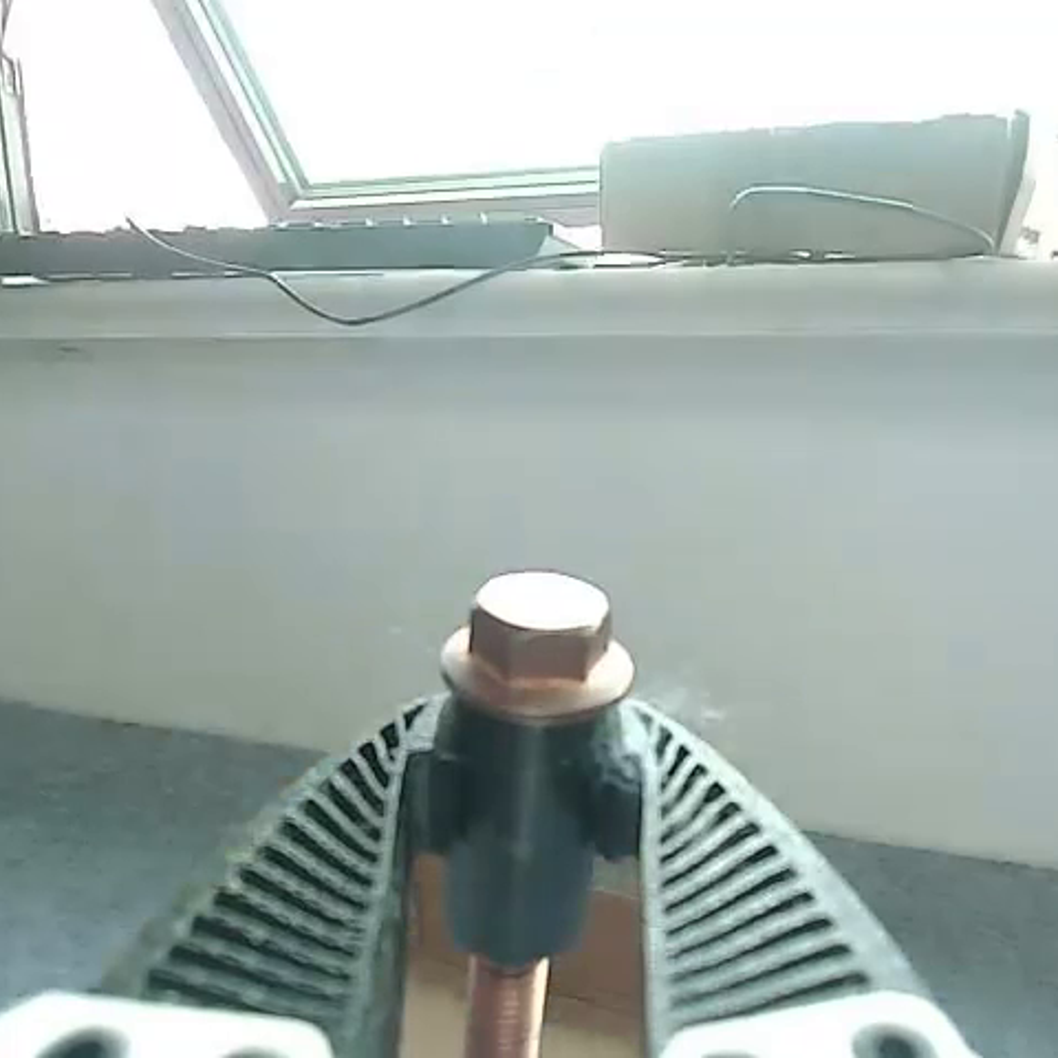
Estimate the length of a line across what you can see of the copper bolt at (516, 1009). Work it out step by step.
True size ≈ 1.0 cm
Edges: (468, 1007), (543, 1011)
Size in pixels = √((543 - 468)² + (1011 - 1007)²) = 75 px
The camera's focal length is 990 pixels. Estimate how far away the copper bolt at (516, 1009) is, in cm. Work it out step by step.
Distance = focal length × true size / size in pixels = 990 × 1.0 / 75 = 13.2 cm
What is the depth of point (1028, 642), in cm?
43.5
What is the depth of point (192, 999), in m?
0.08
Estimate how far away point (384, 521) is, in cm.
53.5
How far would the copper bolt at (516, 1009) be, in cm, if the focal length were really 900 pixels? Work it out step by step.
Distance = focal length × true size / size in pixels = 900 × 1.0 / 75 = 12.0 cm
